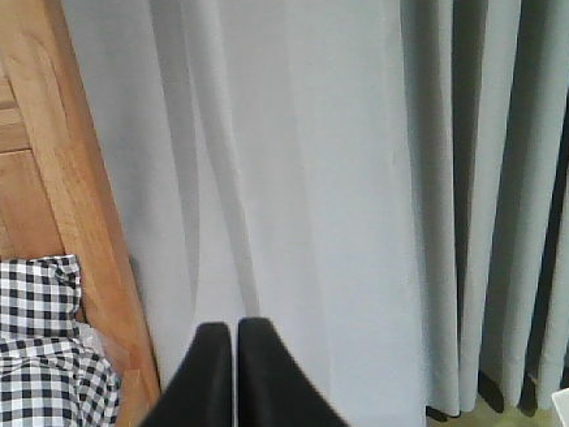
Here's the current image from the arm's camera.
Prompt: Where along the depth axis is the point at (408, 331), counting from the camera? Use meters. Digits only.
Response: 1.005

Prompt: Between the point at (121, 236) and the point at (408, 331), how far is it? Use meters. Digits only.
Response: 0.457

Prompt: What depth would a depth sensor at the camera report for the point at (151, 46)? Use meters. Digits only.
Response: 0.832

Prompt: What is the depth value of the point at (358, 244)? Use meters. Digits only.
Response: 0.927

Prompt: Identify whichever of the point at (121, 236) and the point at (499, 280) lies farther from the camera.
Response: point at (499, 280)

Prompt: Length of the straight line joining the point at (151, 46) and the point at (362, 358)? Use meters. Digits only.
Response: 0.569

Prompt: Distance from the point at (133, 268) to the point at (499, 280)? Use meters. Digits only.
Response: 0.646

